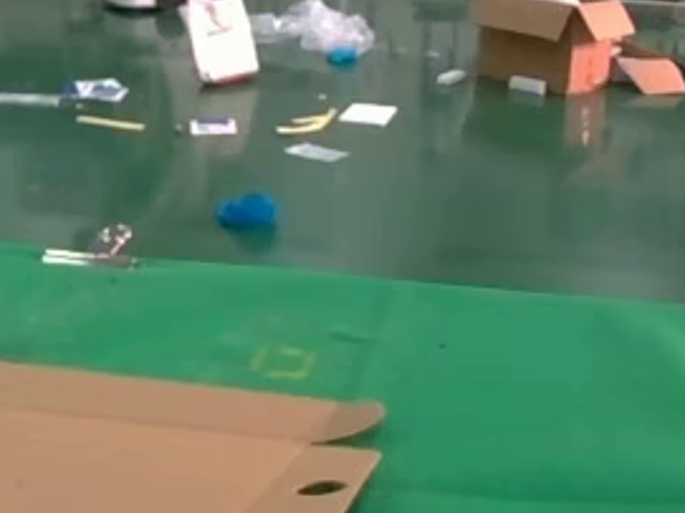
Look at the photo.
Operator: Estimate the distance between the camera and the surface at (132, 420).
Robot: 0.63m.
Operator: which is nearer, the surface at (1, 296) or the surface at (178, 107)
Robot: The surface at (1, 296).
Operator: What's the range from the camera to the surface at (420, 228)?
Robot: 2.86m.
Operator: Which one is less deep in the scene, the surface at (112, 168) or the surface at (602, 102)?
Robot: The surface at (112, 168).
Operator: At what distance from the camera does the surface at (418, 39) appear?
Robot: 5.10m.
Operator: How far are the surface at (418, 39) and the surface at (178, 107) from each other?
Robot: 1.74m.
Operator: What is the distance between the surface at (112, 168) and the surface at (1, 296), measured point to point?
Robot: 2.43m.
